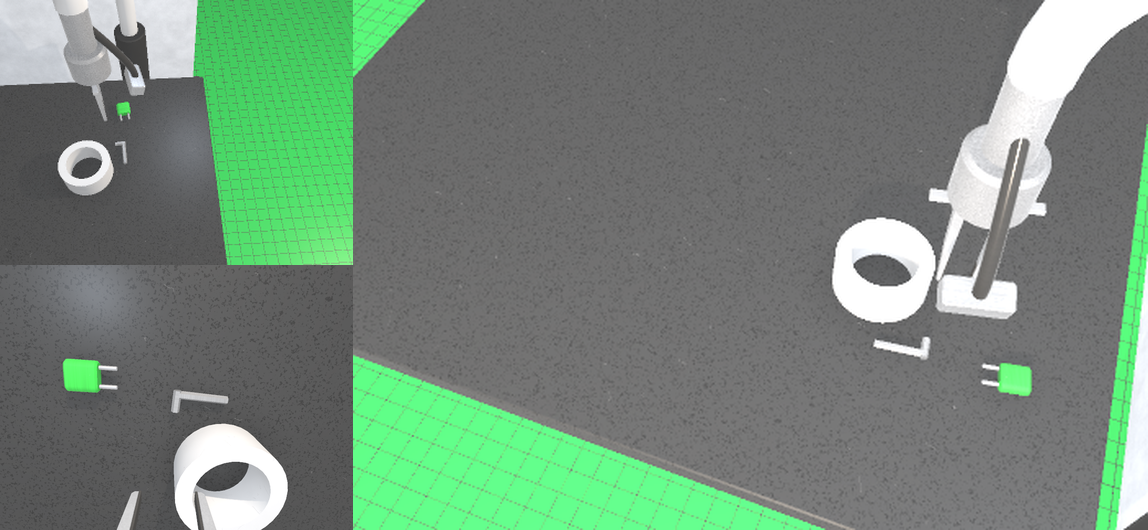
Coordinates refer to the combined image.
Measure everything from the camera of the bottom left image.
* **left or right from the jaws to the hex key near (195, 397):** Right
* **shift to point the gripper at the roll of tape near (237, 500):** Right 7.7 cm, down 10.0 cm
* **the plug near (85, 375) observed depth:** 17.0 cm
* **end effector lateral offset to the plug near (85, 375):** Left 8.1 cm
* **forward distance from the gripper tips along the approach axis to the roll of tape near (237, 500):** 9.6 cm
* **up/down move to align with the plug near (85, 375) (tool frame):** Up 4.5 cm
